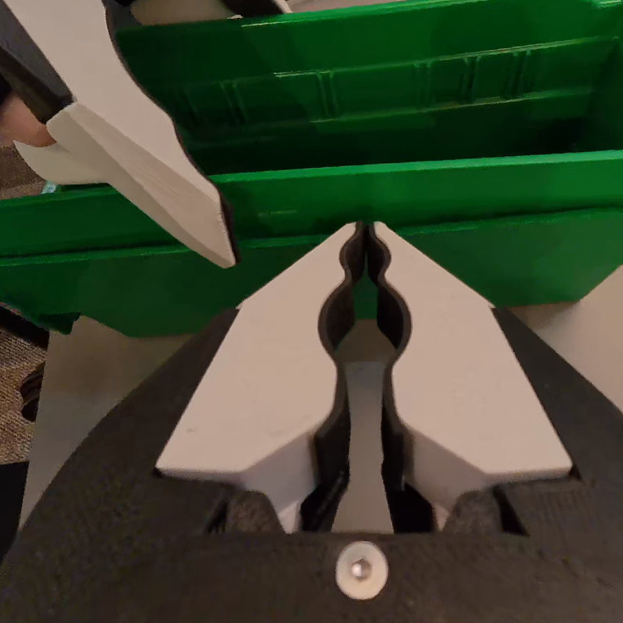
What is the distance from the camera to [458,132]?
21.7 cm

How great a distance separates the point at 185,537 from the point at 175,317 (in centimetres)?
18.5

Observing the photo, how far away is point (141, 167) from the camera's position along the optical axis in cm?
12.4

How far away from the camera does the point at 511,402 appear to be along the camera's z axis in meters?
0.07

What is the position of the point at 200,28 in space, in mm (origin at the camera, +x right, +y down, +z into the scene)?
(-46, -121, 181)

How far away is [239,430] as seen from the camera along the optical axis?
7.3 centimetres

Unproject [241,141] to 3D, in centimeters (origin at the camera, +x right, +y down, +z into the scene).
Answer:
(-3.6, -9.3, 23.2)

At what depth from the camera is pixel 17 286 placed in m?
0.20

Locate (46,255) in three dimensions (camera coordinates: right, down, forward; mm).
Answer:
(-100, -24, 182)

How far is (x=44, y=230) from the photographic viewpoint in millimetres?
169

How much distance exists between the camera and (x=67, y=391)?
272mm

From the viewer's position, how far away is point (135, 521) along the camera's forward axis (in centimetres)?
6.4

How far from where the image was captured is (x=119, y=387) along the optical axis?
26.7 centimetres
